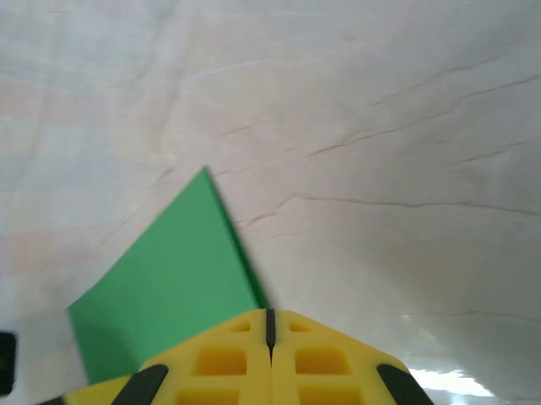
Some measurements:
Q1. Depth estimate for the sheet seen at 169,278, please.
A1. 0.182 m or so.

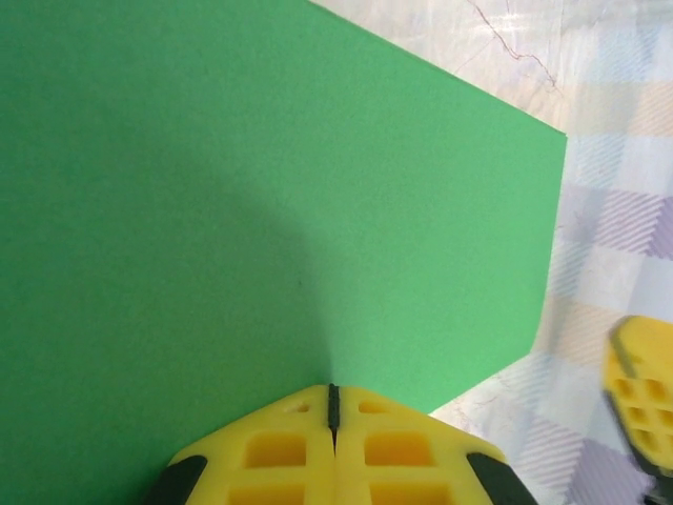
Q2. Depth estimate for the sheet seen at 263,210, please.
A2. 0.072 m or so.

